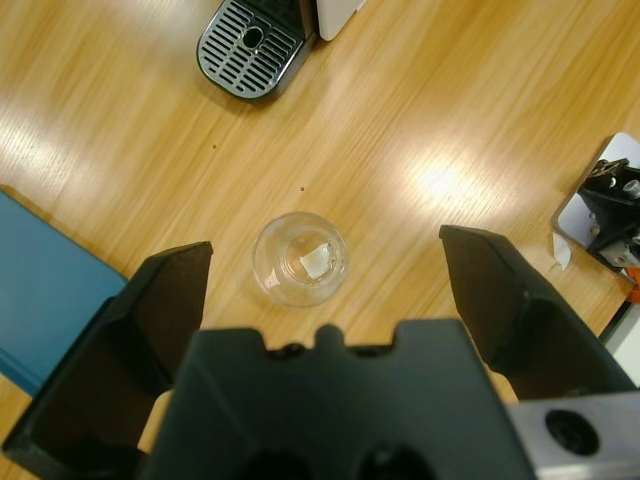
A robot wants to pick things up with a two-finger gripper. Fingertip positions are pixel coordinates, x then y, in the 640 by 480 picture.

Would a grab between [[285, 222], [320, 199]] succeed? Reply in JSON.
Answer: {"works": false, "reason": "misses"}

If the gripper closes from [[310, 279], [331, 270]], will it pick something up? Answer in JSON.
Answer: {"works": false, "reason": "misses"}

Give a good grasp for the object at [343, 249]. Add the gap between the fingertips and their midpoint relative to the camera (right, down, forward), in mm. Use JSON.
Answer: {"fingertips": [[320, 248], [356, 227]], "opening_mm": 41, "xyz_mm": [11, -22, 293]}

